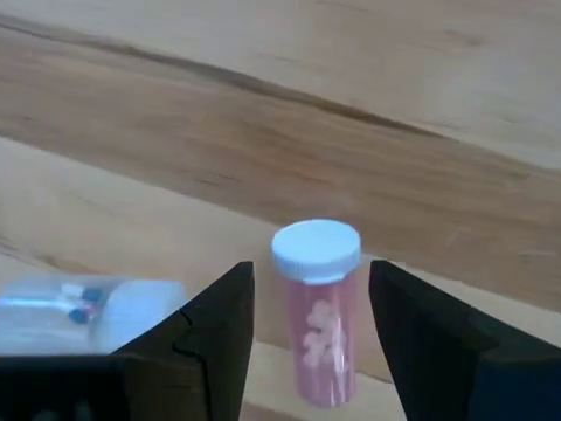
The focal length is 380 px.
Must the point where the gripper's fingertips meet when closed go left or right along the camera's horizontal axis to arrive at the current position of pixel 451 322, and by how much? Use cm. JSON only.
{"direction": "right", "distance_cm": 2.0}

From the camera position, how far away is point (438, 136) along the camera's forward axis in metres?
0.119

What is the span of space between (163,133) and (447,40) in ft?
0.305

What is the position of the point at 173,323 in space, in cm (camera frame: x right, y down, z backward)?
(-1.9, 2.0, -6.9)

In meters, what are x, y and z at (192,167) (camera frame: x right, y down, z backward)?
(-0.031, -0.015, -0.133)

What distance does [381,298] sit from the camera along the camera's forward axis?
3.77 inches

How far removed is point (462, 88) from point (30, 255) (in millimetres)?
175

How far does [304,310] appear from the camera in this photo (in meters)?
0.130

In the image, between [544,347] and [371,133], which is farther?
[371,133]

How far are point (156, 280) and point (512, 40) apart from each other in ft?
0.485

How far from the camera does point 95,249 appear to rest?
0.153 metres

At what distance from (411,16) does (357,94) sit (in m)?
0.025

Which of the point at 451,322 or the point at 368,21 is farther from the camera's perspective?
the point at 368,21

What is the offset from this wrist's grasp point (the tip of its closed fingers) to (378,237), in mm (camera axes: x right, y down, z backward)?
(24, -9, -27)

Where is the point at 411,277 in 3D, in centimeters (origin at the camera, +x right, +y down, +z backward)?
(3.2, 1.6, -9.3)

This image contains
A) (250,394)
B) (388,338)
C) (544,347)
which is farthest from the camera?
(250,394)

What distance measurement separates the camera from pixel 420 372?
7.7cm

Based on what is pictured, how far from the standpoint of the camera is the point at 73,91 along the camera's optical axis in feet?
0.416

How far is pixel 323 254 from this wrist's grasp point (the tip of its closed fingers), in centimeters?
1.3

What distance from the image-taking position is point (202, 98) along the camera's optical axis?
123 millimetres

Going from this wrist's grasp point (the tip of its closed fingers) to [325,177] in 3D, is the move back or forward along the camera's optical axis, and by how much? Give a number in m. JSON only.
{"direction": "forward", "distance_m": 0.020}

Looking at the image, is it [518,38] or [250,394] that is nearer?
[518,38]

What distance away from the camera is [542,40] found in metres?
0.105

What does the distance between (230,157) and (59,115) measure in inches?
2.43

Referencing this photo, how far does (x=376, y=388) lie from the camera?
16.5 cm

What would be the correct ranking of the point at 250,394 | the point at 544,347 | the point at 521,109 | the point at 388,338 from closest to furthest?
the point at 544,347 → the point at 388,338 → the point at 521,109 → the point at 250,394

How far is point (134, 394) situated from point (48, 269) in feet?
0.493
